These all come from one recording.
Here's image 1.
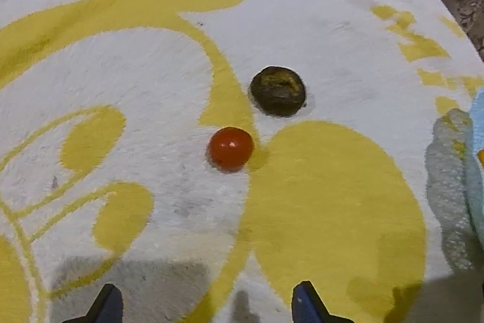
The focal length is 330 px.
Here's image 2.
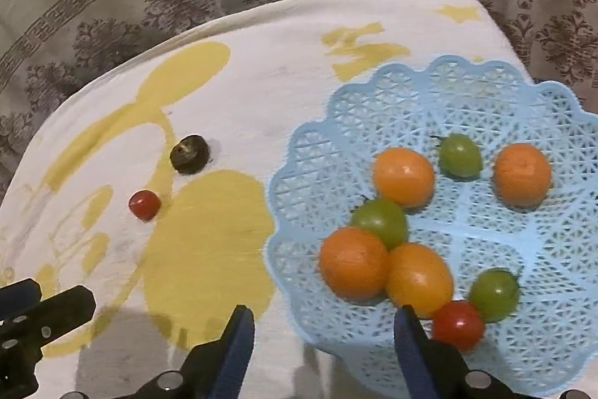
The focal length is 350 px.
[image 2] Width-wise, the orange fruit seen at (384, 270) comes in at 3.5 cm.
